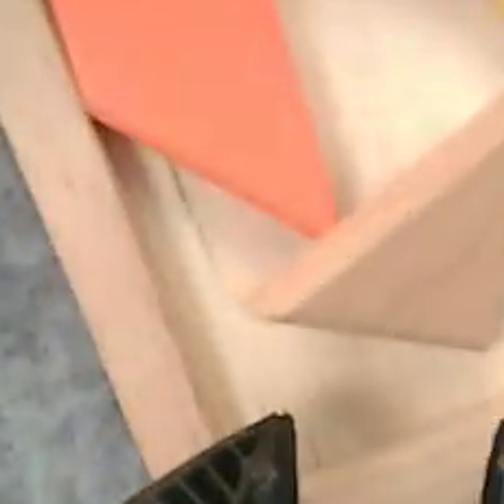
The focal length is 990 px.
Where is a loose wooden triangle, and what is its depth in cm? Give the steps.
Pixel: (417, 239)
Opposite edges: (387, 184), (501, 332)
Apparent size = √((501 - 387)² + (332 - 184)²) = 187 px
Real size ≈ 2.5 cm
Depth = focal length × real size / apparent size = 990 × 2.5 / 187 = 13.2 cm
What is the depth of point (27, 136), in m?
0.119
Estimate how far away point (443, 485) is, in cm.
13.3
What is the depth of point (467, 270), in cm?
13.0
